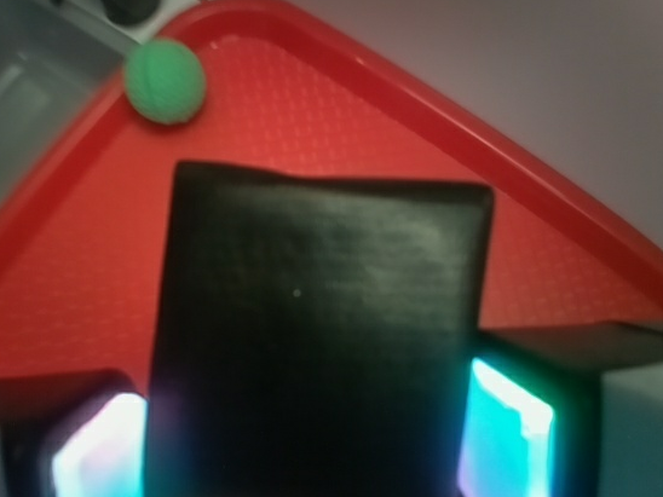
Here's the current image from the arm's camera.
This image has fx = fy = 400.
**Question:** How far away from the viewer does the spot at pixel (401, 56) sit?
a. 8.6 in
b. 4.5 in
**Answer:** a

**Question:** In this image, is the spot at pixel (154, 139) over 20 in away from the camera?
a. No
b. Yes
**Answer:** a

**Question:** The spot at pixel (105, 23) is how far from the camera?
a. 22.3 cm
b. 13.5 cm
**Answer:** a

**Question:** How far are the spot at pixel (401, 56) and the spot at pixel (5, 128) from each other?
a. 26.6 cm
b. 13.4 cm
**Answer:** a

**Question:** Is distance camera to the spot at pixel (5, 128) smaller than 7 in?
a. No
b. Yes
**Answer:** a

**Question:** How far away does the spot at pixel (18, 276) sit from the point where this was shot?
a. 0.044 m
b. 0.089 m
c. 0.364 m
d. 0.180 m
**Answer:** d

